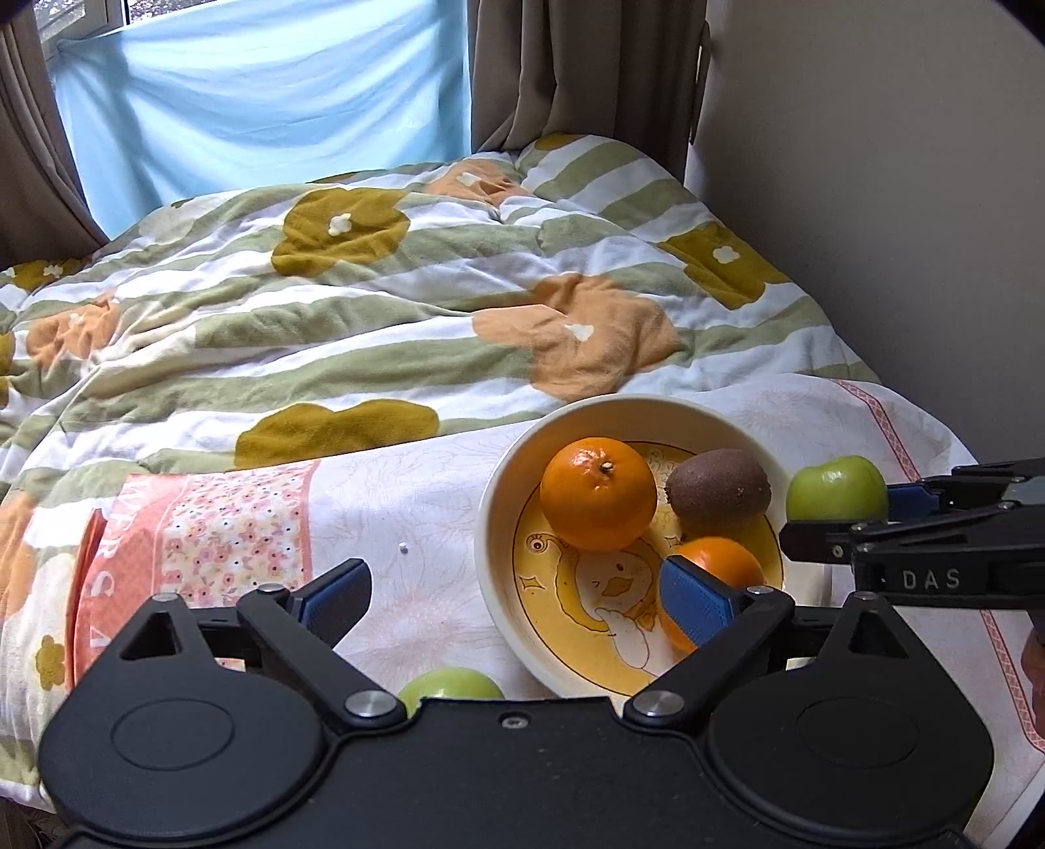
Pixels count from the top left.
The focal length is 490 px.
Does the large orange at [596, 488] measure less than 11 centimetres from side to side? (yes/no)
Yes.
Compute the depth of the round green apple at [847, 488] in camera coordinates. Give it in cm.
18 centimetres.
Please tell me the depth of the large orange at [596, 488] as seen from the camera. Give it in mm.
232 millimetres.
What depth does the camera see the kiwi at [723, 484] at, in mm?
250 millimetres.
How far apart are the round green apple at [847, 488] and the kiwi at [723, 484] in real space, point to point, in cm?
8 centimetres.
